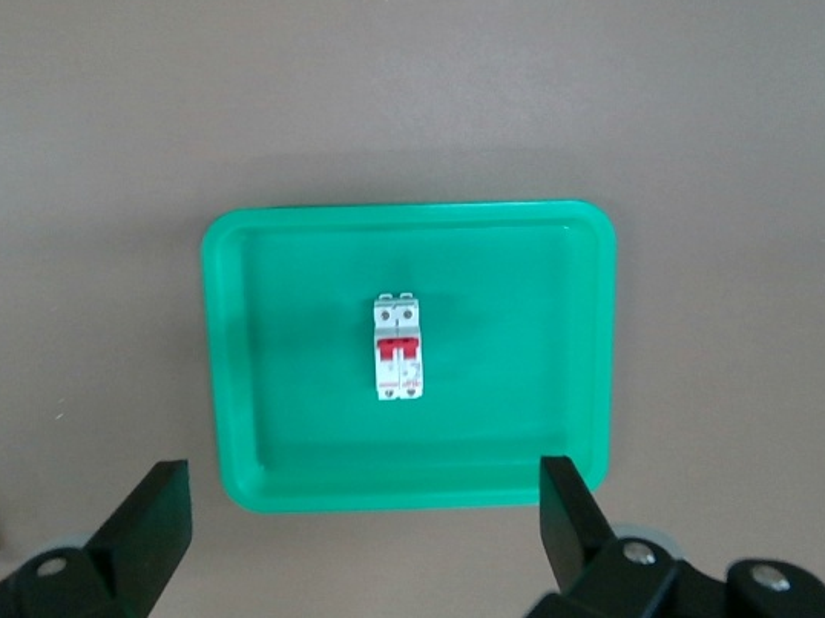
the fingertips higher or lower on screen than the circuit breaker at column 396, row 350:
lower
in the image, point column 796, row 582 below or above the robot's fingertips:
below
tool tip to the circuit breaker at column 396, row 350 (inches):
11.2
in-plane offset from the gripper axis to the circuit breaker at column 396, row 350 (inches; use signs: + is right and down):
(0.3, 1.8)
